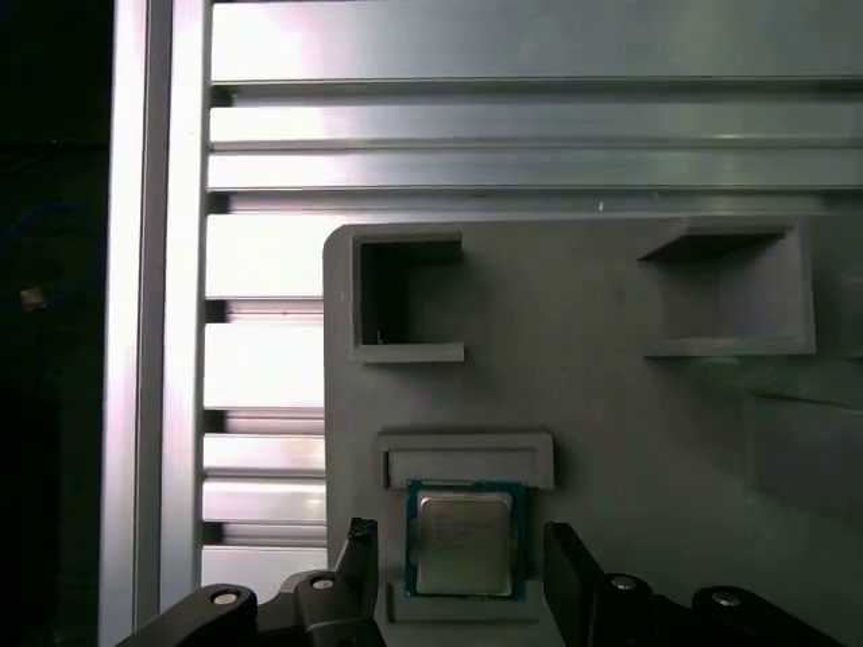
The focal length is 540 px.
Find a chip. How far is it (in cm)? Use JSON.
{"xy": [463, 526], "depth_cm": 16.6}
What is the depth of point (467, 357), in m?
0.182
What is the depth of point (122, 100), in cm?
19.7
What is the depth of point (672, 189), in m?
0.190
